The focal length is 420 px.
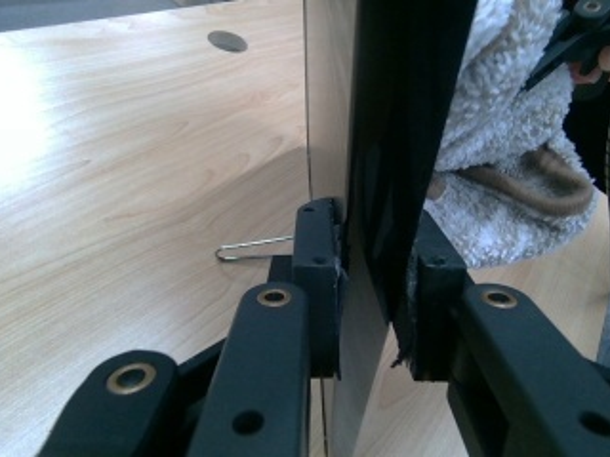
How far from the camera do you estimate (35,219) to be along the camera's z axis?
28.3cm

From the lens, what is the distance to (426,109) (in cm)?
6.0

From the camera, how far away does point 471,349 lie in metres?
0.069

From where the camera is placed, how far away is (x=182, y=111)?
0.400 m

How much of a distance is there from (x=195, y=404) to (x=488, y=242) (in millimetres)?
133

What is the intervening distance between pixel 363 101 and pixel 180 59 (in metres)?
0.449

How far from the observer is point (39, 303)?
249 mm

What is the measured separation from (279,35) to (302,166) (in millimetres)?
263

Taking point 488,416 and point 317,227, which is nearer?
point 488,416

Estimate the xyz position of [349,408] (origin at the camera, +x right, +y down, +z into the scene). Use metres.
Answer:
(0.014, 0.055, 0.126)

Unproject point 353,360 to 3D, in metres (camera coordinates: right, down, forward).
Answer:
(0.012, 0.033, 0.104)

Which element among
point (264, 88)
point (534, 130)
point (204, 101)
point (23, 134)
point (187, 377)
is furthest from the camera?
point (264, 88)

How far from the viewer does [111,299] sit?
263 mm

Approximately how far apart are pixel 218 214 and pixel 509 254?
228mm

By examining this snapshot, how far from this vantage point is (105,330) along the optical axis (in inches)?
9.84

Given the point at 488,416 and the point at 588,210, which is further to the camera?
the point at 588,210

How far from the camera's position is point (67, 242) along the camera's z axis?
0.279 metres

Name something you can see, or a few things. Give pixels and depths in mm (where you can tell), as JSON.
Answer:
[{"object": "thin metal wire stand", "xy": [248, 250]}, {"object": "board", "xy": [391, 143], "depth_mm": 65}]
